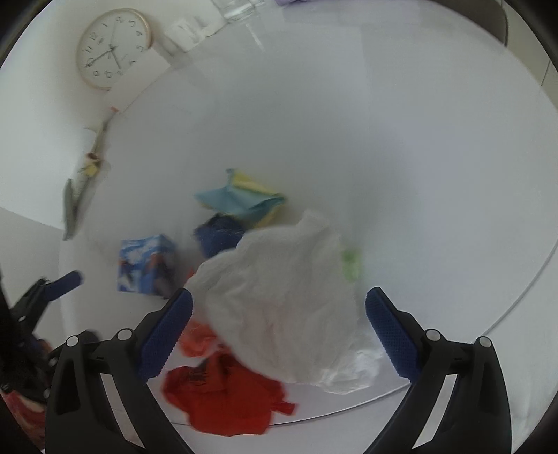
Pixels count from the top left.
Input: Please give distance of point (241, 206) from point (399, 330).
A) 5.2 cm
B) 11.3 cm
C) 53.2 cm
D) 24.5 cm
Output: B)
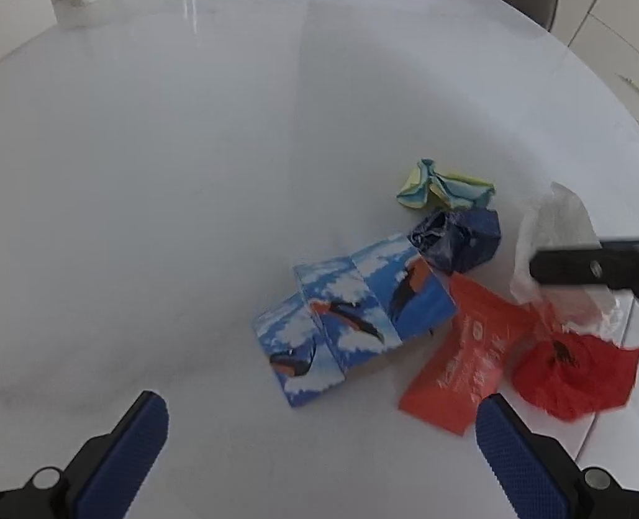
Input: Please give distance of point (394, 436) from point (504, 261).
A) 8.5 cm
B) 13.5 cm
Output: B)
